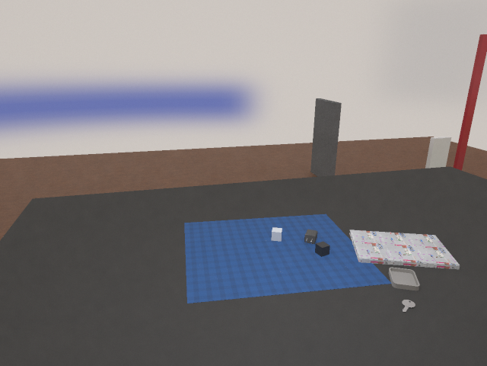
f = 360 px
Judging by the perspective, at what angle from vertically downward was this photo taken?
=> 71°.
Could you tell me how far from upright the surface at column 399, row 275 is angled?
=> 88°.
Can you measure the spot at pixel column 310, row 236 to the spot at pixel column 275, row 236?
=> 88 mm.
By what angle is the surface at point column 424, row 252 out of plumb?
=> 90°.
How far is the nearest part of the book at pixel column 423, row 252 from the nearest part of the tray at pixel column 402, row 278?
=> 30 mm.
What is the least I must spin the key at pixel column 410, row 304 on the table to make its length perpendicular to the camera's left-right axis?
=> 20°.
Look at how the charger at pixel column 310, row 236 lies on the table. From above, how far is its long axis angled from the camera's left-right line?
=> 69°.
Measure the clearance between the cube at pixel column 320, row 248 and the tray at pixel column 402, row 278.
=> 140 mm.
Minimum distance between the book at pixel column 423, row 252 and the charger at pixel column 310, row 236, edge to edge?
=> 90 mm.
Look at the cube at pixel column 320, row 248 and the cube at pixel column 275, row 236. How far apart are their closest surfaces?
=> 96 mm.
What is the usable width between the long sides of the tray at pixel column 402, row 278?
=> 48 mm.
